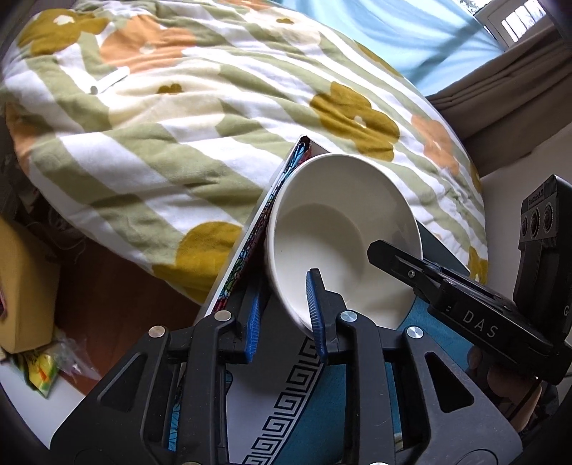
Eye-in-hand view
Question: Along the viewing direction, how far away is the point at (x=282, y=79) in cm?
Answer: Approx. 50.8 centimetres

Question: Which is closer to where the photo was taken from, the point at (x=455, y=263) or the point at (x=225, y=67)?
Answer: The point at (x=455, y=263)

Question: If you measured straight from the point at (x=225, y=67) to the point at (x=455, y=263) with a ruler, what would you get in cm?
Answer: Approx. 62.9 centimetres

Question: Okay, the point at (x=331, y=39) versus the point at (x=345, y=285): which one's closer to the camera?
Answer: The point at (x=345, y=285)

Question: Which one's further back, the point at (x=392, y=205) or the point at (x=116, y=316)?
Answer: The point at (x=116, y=316)

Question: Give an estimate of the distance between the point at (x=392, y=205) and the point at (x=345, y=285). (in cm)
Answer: Approx. 7.5 centimetres

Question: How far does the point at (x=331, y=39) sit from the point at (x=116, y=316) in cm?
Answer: Approx. 140.0 centimetres

